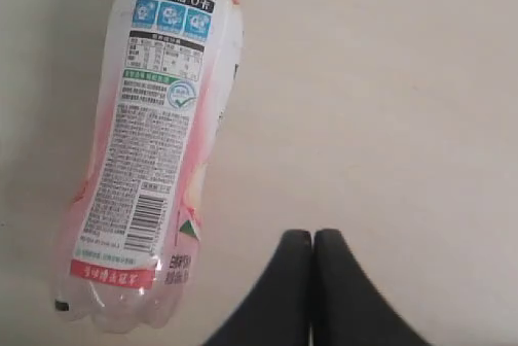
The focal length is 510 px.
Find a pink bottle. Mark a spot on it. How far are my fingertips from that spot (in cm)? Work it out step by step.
Where the fingertips would meet: at (307, 261), depth ≈ 12.0 cm
Pink bottle: at (151, 131), depth ≈ 23.4 cm
Forward = object depth - fingertip depth = 23.4 - 12.0 = 11.4 cm
Right of the fingertips ≈ -7.3 cm
Down from the fingertips ≈ -3.0 cm
Distance = √(forward² + right² + down²) = √(11.4² + (-7.3)² + (-3.0)²) = 13.9 cm
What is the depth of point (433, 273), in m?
0.321
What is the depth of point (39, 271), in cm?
28.2
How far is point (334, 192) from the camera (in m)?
0.315
